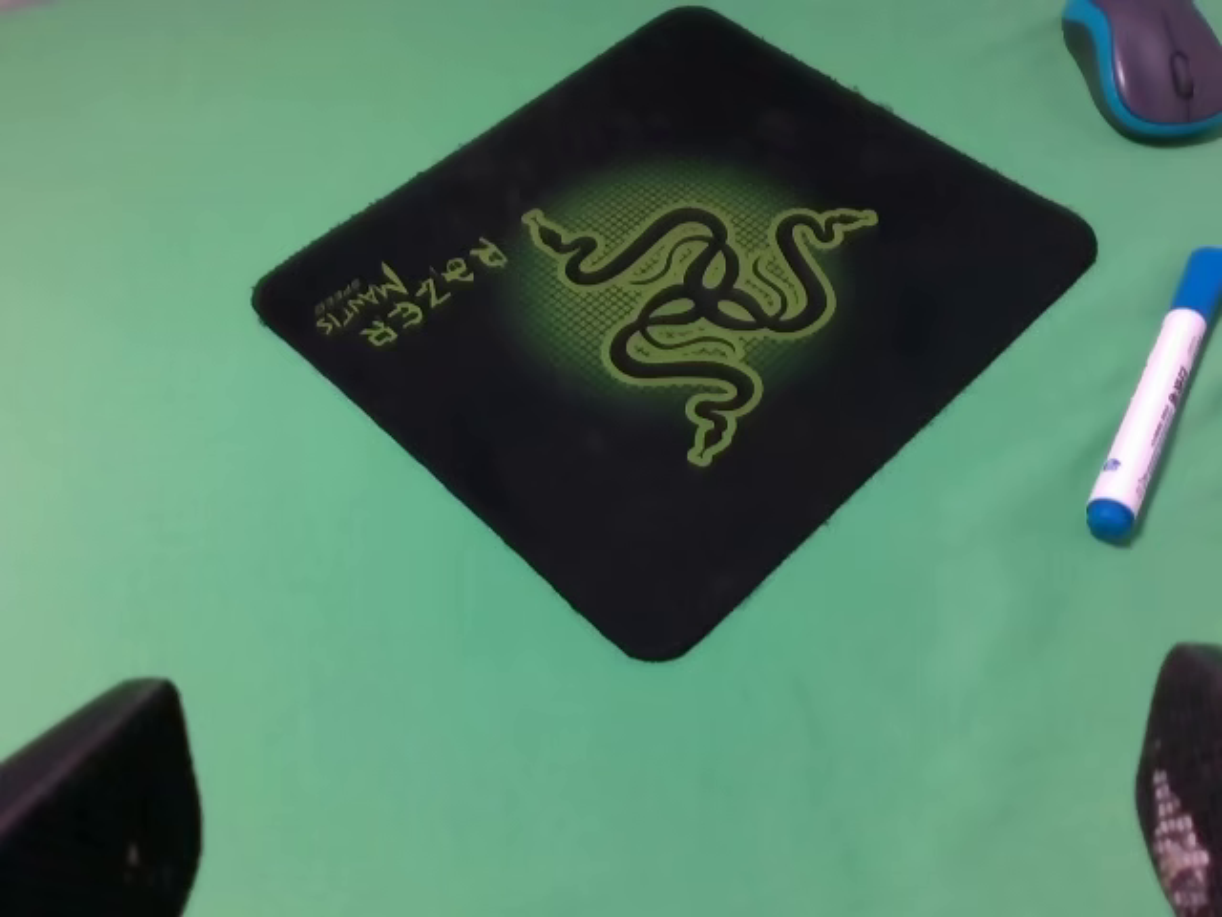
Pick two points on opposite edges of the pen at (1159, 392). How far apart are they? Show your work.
Physical size ~ 1.8 cm
Opposite edges: (1137, 384), (1183, 402)
Size in the image = sqrt((1183 - 1137)**2 + (402 - 384)**2) = 49 px
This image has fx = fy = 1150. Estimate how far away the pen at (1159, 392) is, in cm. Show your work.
Depth = focal length * physical size / size in the image = 1150 * 1.8 / 49 = 42.2 cm
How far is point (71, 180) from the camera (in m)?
0.522
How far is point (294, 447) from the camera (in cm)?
44.0
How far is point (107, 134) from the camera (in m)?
0.539
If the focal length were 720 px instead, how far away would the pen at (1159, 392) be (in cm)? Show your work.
Depth = focal length * physical size / size in the image = 720 * 1.8 / 49 = 26.4 cm
